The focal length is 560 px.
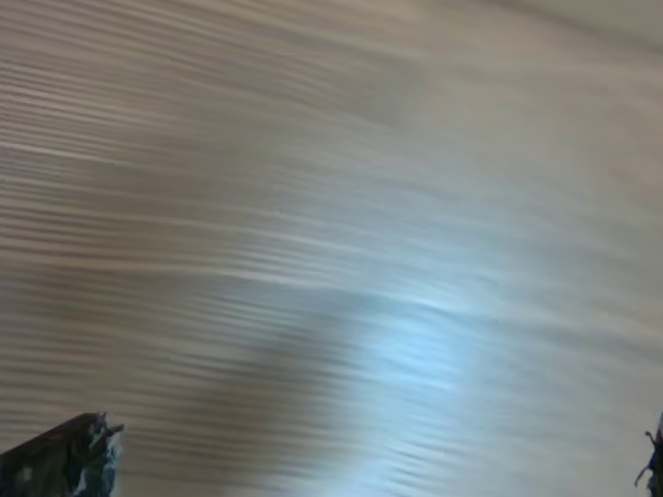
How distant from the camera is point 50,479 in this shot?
8.3 cm

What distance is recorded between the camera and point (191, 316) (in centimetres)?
24.7

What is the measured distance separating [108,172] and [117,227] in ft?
0.080

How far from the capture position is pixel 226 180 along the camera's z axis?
0.846ft

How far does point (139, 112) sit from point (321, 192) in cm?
8.7

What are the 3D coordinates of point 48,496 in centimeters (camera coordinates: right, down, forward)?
(-4.0, 3.5, 8.2)

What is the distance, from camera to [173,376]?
24.3cm

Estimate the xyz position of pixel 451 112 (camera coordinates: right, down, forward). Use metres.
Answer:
(0.061, -0.069, 0.277)

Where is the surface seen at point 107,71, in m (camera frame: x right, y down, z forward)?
(-0.099, -0.079, 0.258)

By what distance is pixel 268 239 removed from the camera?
10.08 inches

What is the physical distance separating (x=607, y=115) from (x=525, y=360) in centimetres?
14.1

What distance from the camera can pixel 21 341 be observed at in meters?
0.238

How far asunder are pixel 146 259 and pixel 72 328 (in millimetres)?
40

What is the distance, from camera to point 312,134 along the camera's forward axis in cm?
26.6

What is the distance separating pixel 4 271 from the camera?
241mm

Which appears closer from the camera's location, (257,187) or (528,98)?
(257,187)

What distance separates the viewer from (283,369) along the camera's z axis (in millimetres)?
249

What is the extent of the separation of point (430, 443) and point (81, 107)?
216mm

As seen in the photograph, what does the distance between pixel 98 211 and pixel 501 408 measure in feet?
0.663

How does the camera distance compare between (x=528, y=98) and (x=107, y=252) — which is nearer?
(x=107, y=252)

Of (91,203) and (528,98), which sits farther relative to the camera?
(528,98)
